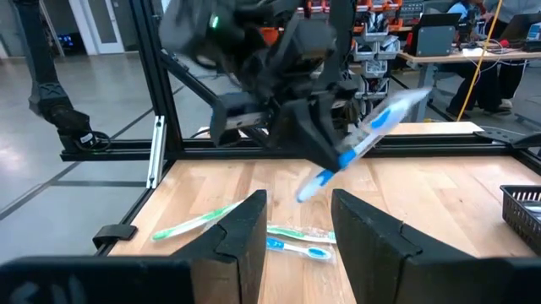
Question: In this picture, how far from the camera is the spot at (404, 77)? Answer in mm.
Answer: 3789

Question: What's the 3D distance the spot at (404, 77) to the spot at (182, 151)? Answer in mm.
Answer: 3923

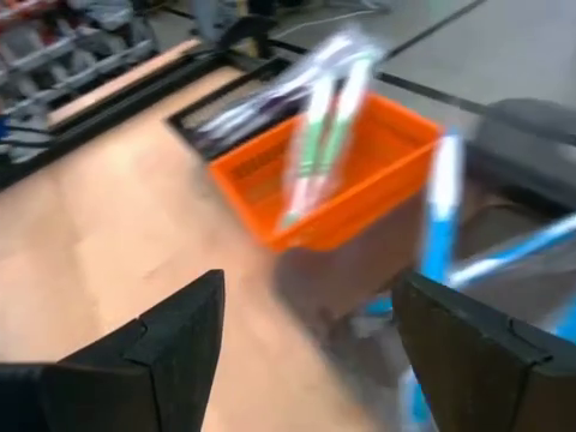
Question: In this picture, how far from the camera is the spot at (49, 246)? Answer in mm.
Answer: 393

Question: What's the 3D distance the spot at (69, 88) to the spot at (418, 100)? Answer in mm.
Answer: 1710

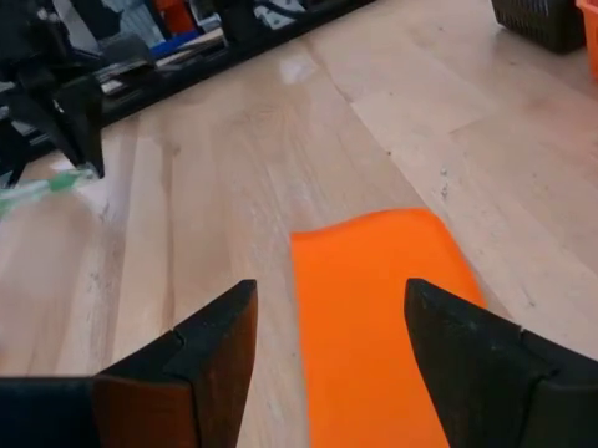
Question: In this picture, how far from the camera is the spot at (349, 245)? Answer in mm.
Answer: 262

Question: What's the 3D distance the spot at (349, 245) to the spot at (92, 233)? Answer in mm.
Answer: 258

